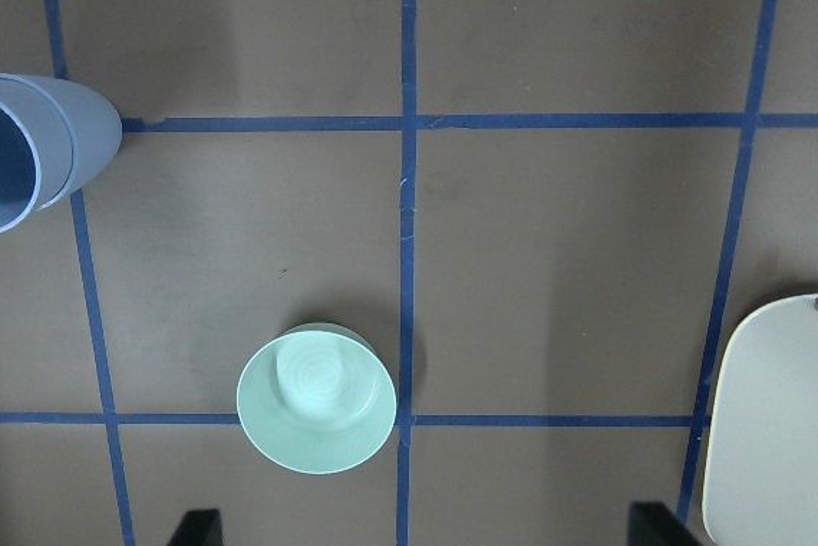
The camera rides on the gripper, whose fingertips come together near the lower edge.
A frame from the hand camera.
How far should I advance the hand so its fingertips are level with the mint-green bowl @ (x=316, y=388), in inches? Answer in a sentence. Depth-wise, along the approach, the mint-green bowl @ (x=316, y=388) lies in front of the fingers by 14.5in.
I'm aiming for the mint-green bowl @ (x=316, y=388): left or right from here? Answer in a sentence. To grasp the mint-green bowl @ (x=316, y=388), the jaws have to slide left.
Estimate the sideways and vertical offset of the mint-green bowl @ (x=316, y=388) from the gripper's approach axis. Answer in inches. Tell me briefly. You'd move 2.3in to the left and 2.6in down.
